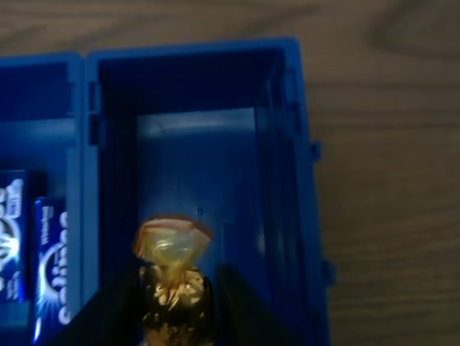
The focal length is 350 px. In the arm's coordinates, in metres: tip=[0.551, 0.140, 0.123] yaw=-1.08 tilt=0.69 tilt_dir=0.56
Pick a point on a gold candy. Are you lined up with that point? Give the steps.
Gold candy: at (174, 265)
Going straight down, the gripper lands at: (182, 264)
Error right in the picture: about -0.002 m
Error up in the picture: about 0.001 m
Picture right, in the arm's axes = (cos(yaw), sin(yaw)) = (cos(-1.08), sin(-1.08)) = (0.471, -0.882)
Picture up, in the arm's axes = (-sin(yaw), cos(yaw)) = (0.882, 0.471)
Move = error right * picture right + error up * picture up = -0.002 * (0.471, -0.882) + 0.001 * (0.882, 0.471) = (0.000, 0.002) m
Target = tip + move = (0.551, 0.140) + (0.000, 0.002) = (0.551, 0.142) m
Distance to move = sqrt(0.000^2 + 0.002^2) = 0.002 m
Lined up (within 0.02 m)? 0.002 < 0.02, so yes
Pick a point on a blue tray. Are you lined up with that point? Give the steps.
Blue tray: at (89, 120)
Going straight down, the gripper lands at: (182, 264)
Error right in the picture: about -0.046 m
Error up in the picture: about 0.055 m
Picture right, in the arm's axes = (cos(yaw), sin(yaw)) = (cos(-1.08), sin(-1.08)) = (0.471, -0.882)
Picture up, in the arm's axes = (-sin(yaw), cos(yaw)) = (0.882, 0.471)
Move = error right * picture right + error up * picture up = -0.046 * (0.471, -0.882) + 0.055 * (0.882, 0.471) = (0.027, 0.066) m
Target = tip + move = (0.551, 0.140) + (0.027, 0.066) = (0.578, 0.206) m
Distance to move = sqrt(0.027^2 + 0.066^2) = 0.071 m
Lined up (within 0.02 m)? 0.071 >= 0.02, so no
